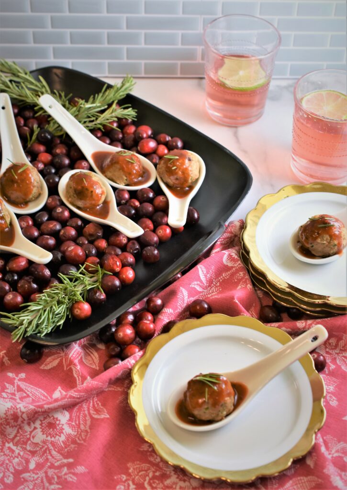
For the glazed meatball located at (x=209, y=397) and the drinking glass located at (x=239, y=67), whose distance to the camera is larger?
The drinking glass
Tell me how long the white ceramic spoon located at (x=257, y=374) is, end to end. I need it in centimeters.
13.3 cm
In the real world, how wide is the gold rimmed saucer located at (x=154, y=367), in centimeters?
15.0 cm
